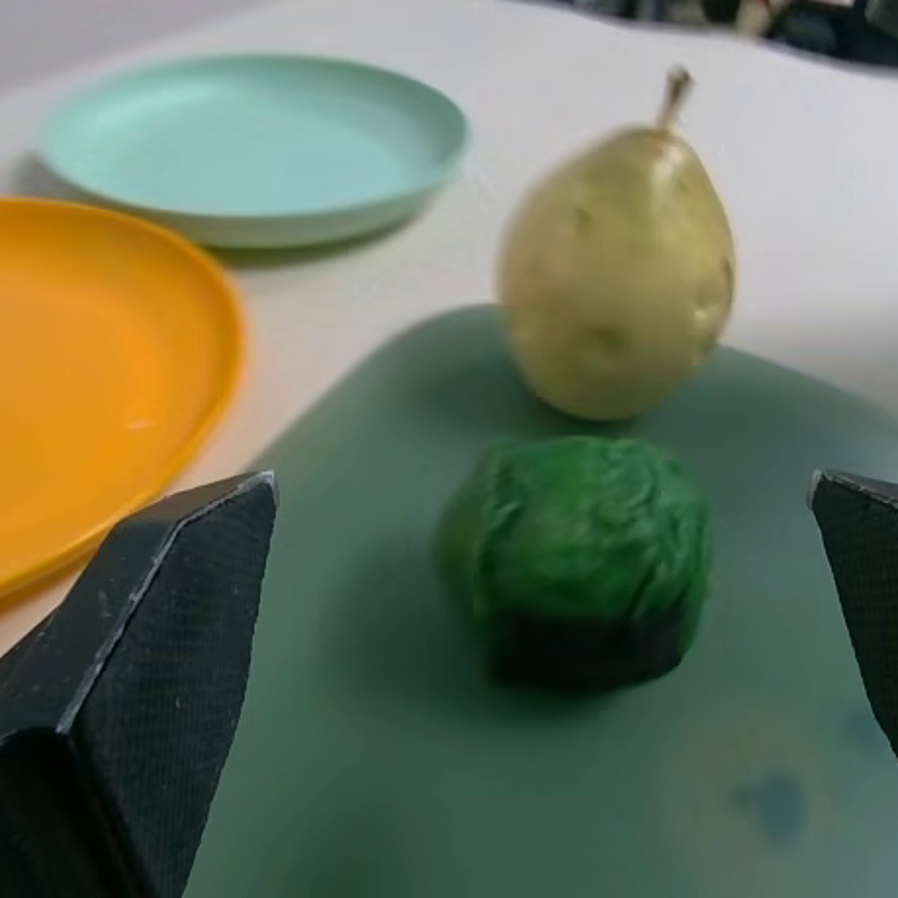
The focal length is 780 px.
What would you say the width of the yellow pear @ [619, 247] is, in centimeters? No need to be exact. My estimate is 7 centimeters.
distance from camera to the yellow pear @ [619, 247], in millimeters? It's 202 millimeters away.
